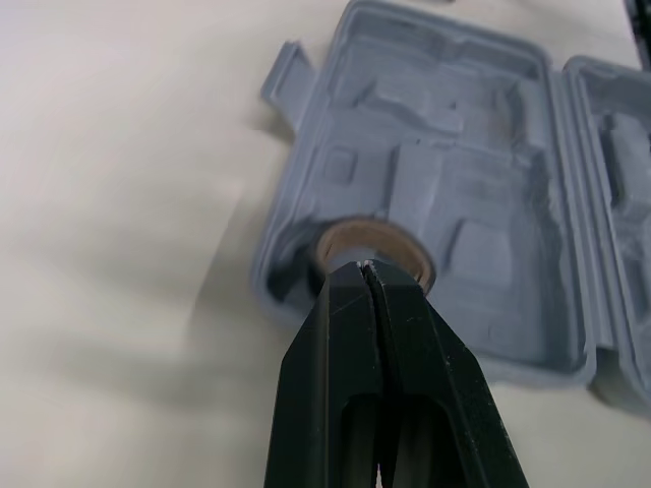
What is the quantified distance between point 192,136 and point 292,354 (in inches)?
5.45

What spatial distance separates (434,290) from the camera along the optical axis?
5.95 inches

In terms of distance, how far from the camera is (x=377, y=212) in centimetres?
16.1

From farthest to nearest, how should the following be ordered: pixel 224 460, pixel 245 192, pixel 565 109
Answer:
1. pixel 565 109
2. pixel 245 192
3. pixel 224 460

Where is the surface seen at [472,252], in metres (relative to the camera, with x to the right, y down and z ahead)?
(0.059, 0.004, 0.162)

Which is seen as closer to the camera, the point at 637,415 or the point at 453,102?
the point at 637,415

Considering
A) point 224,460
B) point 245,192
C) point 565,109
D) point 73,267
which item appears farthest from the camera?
point 565,109

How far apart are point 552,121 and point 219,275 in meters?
0.179

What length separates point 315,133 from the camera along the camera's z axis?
17.3cm

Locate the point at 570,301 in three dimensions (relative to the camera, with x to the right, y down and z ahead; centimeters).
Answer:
(9.2, 2.2, 15.0)

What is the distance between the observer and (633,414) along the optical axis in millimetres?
139

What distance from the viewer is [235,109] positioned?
0.615 feet

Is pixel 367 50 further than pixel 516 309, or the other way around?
pixel 367 50

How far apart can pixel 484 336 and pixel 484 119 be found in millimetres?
119

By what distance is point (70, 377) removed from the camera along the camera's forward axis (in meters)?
0.119

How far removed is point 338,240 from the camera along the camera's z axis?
124 millimetres

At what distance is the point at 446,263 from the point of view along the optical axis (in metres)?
0.157

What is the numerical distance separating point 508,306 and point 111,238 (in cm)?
15.0

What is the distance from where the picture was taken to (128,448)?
11.2 cm

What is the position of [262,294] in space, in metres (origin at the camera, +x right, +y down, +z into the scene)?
(-0.020, 0.016, 0.127)

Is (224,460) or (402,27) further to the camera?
(402,27)

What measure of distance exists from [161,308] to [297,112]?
9.5 cm

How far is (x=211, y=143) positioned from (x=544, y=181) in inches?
5.95
